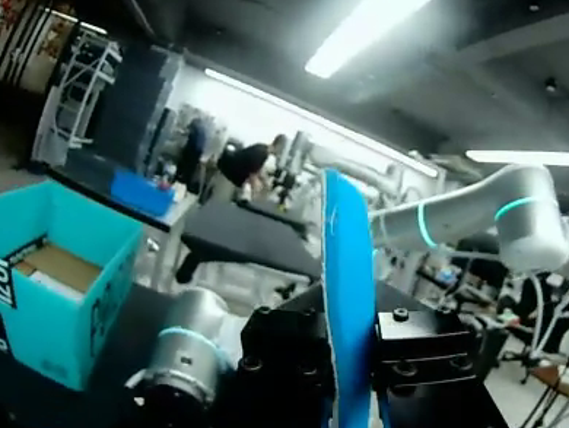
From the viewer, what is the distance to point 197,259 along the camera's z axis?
4.281 ft

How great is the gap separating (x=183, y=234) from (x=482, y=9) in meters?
2.616

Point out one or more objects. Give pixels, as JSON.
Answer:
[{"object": "insole", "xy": [347, 323]}]

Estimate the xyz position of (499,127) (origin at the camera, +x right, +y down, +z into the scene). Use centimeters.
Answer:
(289.0, -112.5, 332.4)

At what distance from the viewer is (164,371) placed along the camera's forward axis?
33.3cm

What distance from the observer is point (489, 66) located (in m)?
2.300

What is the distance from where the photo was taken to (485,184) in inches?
17.79

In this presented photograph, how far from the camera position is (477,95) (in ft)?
9.476

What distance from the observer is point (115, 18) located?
3.357 metres

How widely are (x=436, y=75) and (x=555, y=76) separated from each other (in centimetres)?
136.2

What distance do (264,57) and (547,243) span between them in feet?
14.943

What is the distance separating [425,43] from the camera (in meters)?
2.455

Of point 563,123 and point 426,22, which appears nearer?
point 426,22

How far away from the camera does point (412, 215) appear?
571mm

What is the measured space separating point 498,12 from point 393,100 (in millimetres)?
2417

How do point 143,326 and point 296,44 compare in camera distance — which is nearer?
point 143,326

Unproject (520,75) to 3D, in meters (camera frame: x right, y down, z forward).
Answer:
(2.294, -1.348, 2.166)

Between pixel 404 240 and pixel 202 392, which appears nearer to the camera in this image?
pixel 202 392
